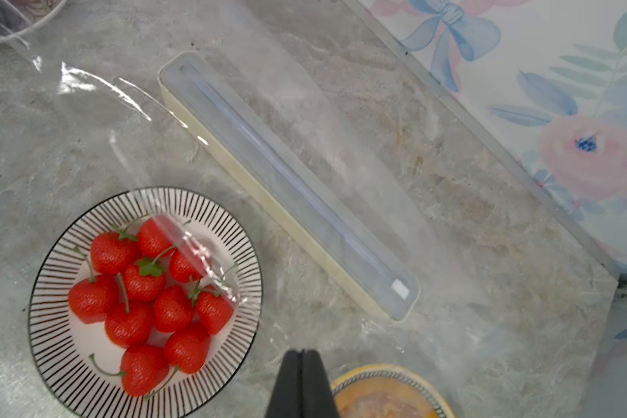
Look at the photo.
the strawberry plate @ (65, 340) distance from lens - 0.300 meters
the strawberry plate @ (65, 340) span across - 0.200 meters
